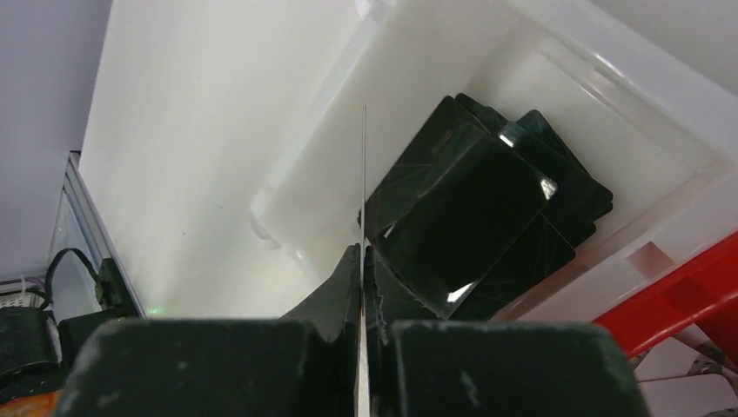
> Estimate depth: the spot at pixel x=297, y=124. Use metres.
0.270 metres
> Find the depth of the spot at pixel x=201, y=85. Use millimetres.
345 millimetres
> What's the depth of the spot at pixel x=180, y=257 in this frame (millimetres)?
389 millimetres
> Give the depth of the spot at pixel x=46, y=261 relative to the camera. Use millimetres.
709 millimetres
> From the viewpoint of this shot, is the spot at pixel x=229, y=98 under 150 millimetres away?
no
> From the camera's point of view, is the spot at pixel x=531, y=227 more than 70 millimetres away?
yes
